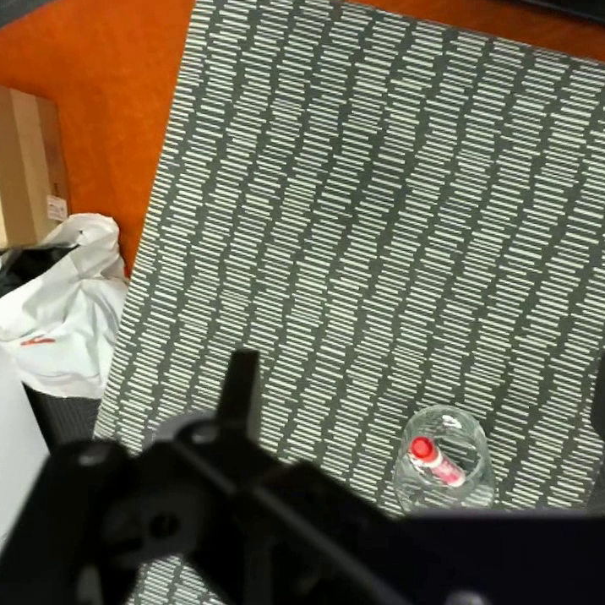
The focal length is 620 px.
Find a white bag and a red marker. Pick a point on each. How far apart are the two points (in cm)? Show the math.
White bag: pixel (51, 320), depth ≈ 106.8 cm
Red marker: pixel (426, 454), depth ≈ 47.2 cm
Gap in the image plane ≈ 54.0 cm
Depth gap = 106.8 - 47.2 = 59.6 cm
Total distance = sqrt(gap in the image plane^2 + depth gap^2) = sqrt(54.0^2 + 59.6^2) = 80.4 cm
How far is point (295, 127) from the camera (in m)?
0.562
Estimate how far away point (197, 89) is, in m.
0.575
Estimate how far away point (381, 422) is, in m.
0.585
